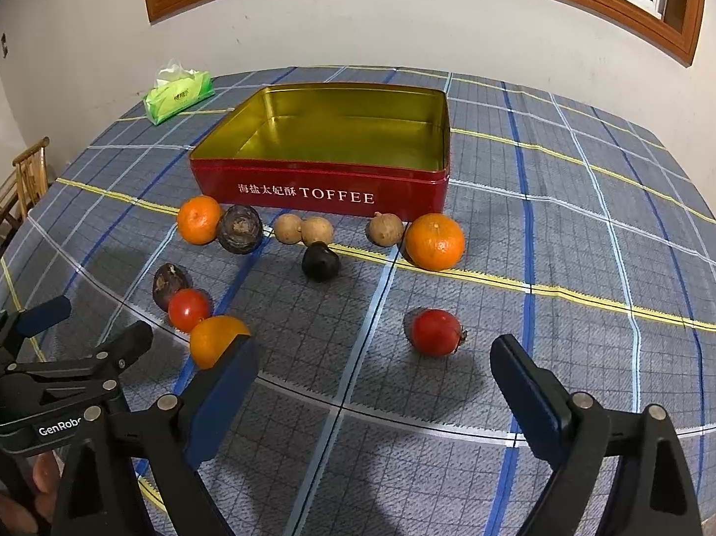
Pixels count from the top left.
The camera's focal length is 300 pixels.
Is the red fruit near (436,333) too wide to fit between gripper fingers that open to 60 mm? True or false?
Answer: false
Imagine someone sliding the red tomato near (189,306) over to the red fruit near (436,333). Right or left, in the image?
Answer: right
